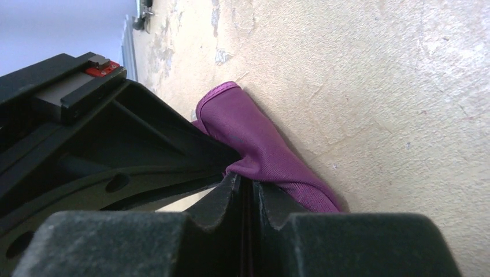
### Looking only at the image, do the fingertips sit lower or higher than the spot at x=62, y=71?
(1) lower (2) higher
(1) lower

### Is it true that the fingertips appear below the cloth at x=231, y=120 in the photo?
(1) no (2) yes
(2) yes

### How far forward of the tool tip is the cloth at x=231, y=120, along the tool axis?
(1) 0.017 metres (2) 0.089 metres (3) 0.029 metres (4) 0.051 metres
(1) 0.017 metres

